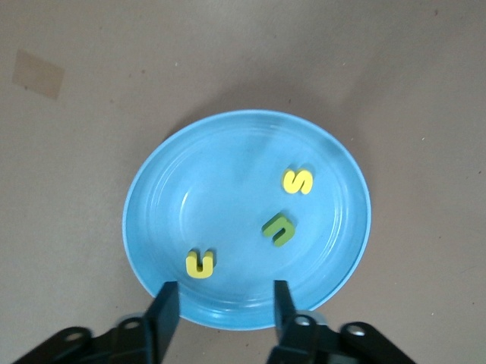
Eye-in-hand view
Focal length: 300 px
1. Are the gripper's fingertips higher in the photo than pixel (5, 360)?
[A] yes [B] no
[A] yes
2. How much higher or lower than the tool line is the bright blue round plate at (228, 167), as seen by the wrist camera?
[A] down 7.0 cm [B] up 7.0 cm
[B] up 7.0 cm
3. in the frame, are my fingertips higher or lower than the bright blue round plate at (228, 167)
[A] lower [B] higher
[A] lower
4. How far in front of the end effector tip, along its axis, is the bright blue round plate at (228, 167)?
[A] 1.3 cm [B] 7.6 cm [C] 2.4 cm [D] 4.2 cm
[B] 7.6 cm
